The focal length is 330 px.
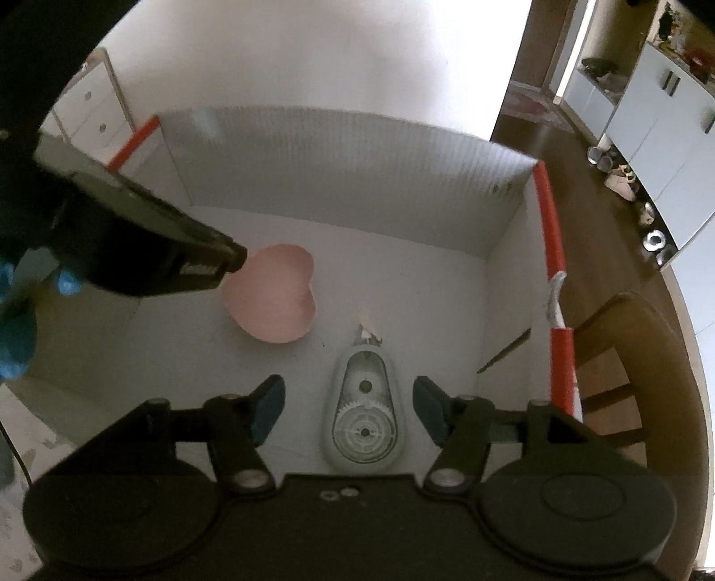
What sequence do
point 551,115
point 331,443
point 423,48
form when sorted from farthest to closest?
1. point 551,115
2. point 423,48
3. point 331,443

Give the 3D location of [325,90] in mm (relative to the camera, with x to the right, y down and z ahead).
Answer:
(-76, -662, 863)

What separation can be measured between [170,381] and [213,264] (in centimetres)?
12.7

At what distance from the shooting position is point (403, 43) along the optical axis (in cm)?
71.1

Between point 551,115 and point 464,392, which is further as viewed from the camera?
point 551,115

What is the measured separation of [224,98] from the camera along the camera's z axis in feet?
2.84

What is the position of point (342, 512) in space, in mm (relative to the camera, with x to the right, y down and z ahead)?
(-1, 34, 48)

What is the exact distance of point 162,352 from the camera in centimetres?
21.7

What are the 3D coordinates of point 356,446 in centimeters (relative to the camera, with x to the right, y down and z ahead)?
(0.3, 8.2, 18.1)

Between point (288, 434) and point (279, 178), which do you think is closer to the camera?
point (288, 434)

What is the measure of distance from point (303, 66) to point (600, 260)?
144.9 centimetres

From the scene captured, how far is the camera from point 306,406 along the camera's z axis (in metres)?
0.20

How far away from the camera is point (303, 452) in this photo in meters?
0.19

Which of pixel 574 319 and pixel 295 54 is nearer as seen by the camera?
pixel 295 54

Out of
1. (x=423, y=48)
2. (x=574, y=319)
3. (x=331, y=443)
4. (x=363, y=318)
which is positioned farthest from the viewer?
(x=574, y=319)

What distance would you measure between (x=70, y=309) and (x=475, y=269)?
30.5 centimetres

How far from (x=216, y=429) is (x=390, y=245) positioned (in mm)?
217

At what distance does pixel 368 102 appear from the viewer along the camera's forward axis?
0.91 meters

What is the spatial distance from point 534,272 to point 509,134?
1959 mm

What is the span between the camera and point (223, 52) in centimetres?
71.5

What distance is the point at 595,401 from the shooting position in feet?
0.98

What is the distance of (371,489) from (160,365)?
0.703 ft

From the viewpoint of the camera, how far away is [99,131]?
709mm
